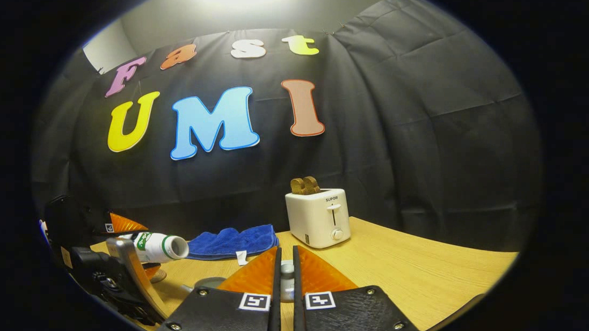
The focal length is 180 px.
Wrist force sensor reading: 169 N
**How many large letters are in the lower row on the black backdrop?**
There are three letters in the lower row.

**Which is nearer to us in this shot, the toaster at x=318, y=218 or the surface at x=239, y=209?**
the toaster at x=318, y=218

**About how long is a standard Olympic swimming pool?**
50 metres

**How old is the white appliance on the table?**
I can't tell its age from the photo.

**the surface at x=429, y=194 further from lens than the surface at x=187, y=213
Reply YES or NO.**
NO

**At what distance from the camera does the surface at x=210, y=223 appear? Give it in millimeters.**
575 mm

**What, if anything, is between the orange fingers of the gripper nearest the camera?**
A small greyish object, hard to identify

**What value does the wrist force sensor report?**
169 N

